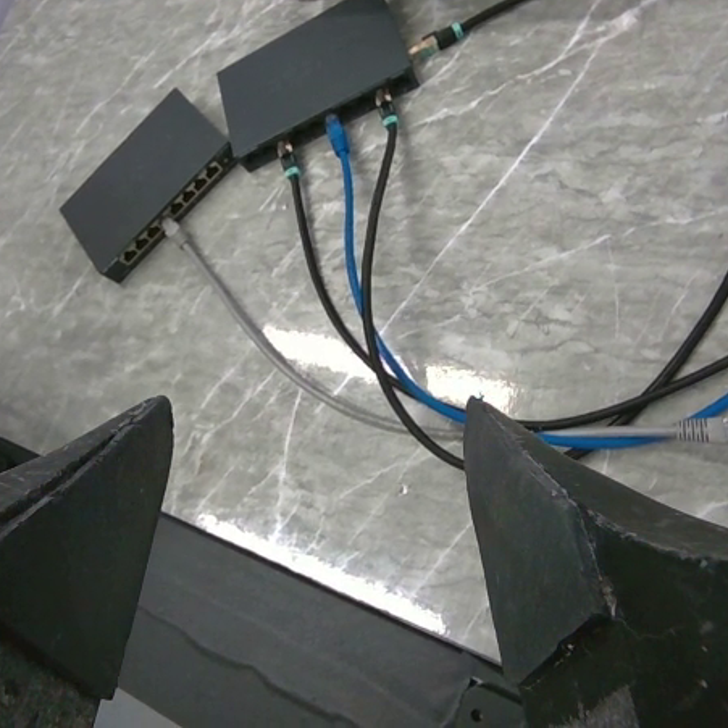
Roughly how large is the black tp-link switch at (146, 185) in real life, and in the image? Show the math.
Actual span ≈ 15.6 cm
Edge pixels: (86, 249), (209, 121)
Span in the image = √((209 − 86)² + (249 − 121)²) = 178 px
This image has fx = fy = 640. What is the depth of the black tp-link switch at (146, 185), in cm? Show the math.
Depth = focal length × actual span ÷ span in the image = 640 × 15.6 ÷ 178 = 56.1 cm
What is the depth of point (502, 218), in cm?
43.6
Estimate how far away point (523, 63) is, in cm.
46.7
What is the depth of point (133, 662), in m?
0.441
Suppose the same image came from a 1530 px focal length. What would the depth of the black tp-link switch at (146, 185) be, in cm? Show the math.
Depth = focal length × actual span ÷ span in the image = 1530 × 15.6 ÷ 178 = 134.1 cm
